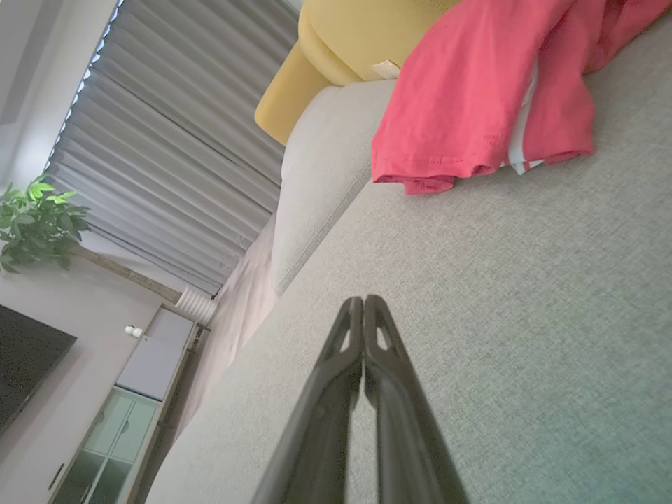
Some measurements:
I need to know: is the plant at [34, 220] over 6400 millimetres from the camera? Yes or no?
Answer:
no
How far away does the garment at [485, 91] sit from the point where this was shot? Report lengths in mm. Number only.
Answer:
205
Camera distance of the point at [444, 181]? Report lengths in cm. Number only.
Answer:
25.0
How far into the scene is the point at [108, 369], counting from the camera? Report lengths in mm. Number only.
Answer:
2738
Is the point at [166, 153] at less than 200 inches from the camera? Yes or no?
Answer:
yes
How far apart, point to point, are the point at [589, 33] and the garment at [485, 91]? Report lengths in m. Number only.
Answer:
0.059
